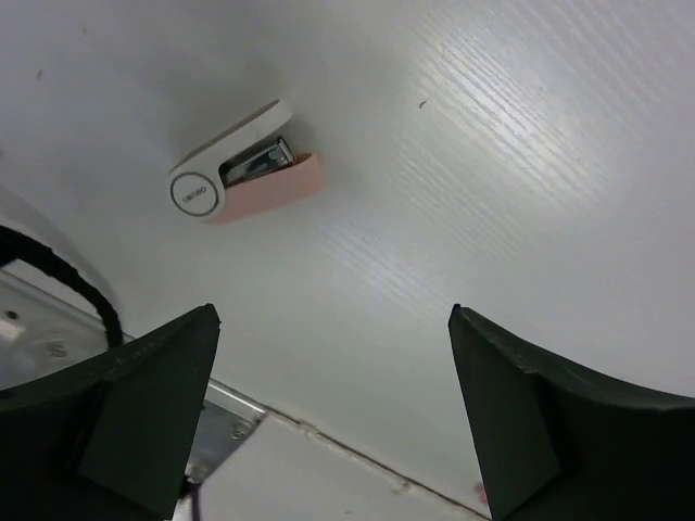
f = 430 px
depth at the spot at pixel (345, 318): 25.0 cm
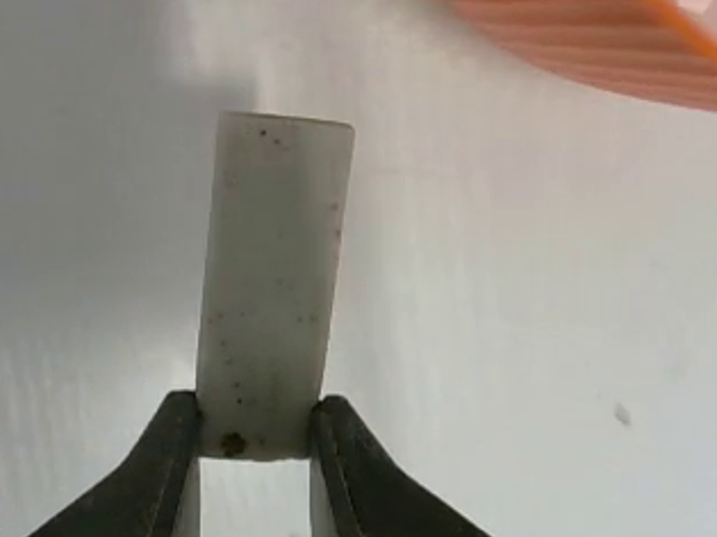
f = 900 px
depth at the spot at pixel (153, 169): 19.2 cm
